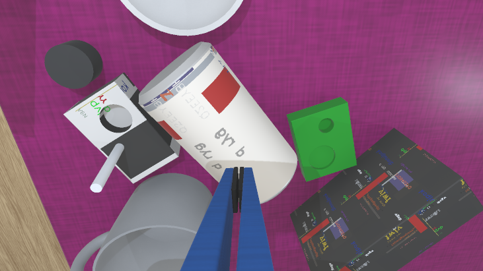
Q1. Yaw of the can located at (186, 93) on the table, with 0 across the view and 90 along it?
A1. Around 53°

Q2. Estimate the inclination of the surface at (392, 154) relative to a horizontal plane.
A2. Around 90°

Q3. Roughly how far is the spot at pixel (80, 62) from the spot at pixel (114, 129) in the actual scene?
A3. Around 5cm

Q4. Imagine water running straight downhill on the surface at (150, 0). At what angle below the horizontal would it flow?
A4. Around 44°

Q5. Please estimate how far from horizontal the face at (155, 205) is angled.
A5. Around 85°

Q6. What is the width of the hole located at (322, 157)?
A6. Around 3cm

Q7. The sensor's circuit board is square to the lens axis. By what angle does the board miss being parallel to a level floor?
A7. Around 25°

